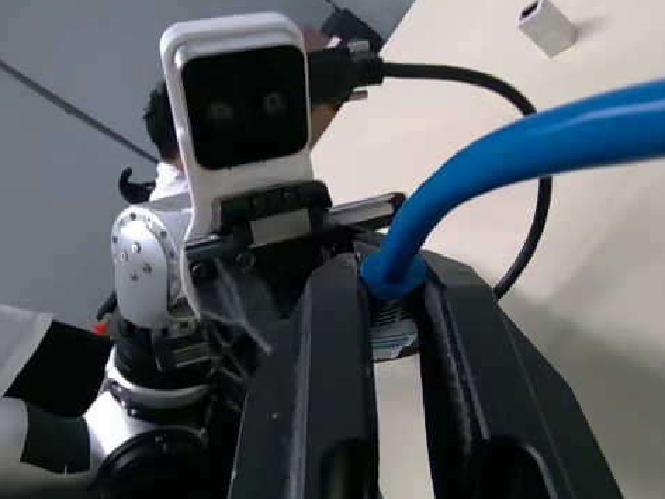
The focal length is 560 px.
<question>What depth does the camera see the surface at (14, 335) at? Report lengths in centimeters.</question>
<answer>87.9 cm.</answer>
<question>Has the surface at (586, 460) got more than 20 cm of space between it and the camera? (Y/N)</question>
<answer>N.</answer>
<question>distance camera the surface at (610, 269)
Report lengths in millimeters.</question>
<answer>243 mm.</answer>
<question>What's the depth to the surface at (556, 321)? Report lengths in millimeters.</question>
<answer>253 mm.</answer>
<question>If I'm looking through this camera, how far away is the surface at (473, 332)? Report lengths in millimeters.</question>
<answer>71 mm.</answer>
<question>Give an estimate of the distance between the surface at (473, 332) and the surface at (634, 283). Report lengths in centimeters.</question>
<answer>19.3 cm.</answer>
